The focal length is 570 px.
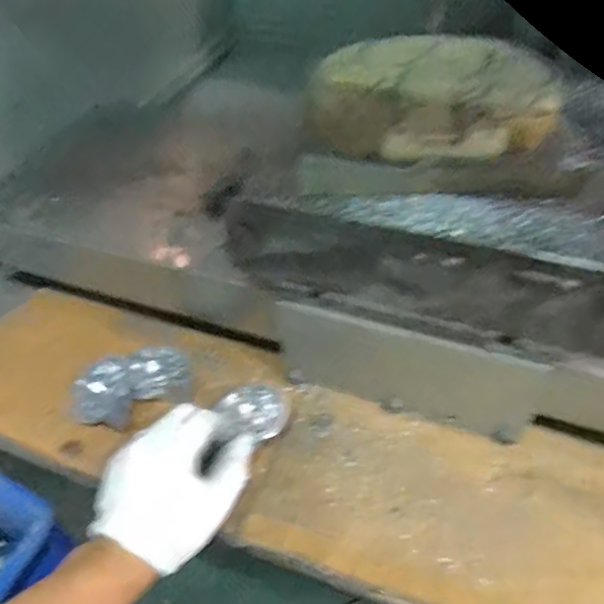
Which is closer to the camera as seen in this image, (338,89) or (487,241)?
(487,241)

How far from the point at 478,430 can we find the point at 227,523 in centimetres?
22.1

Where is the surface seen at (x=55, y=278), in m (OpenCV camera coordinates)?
(-0.259, -0.025, 0.599)

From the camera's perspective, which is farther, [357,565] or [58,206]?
[58,206]

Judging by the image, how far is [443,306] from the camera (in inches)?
15.96

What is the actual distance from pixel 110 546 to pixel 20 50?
671 mm

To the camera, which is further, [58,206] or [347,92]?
[58,206]

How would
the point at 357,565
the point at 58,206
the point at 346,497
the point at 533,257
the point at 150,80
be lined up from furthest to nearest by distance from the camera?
the point at 150,80 > the point at 58,206 > the point at 346,497 > the point at 357,565 > the point at 533,257

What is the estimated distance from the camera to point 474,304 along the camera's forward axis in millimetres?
390

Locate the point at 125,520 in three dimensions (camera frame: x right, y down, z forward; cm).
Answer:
(-12.4, 15.4, 40.0)

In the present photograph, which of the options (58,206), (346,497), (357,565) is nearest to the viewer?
(357,565)

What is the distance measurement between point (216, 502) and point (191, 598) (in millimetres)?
776

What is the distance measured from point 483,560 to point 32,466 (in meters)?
0.367

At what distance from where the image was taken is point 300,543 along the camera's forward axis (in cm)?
39.9

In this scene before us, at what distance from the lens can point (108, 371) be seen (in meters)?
0.510

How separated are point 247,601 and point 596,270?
97.3 centimetres

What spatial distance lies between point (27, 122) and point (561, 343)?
79.9cm

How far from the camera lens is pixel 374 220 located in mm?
374

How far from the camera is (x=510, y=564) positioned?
1.275 ft

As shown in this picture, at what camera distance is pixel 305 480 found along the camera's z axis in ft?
1.447

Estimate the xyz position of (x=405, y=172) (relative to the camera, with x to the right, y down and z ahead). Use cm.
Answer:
(7.1, -8.8, 38.7)

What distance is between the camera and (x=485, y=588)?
1.227 feet

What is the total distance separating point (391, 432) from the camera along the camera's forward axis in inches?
18.99
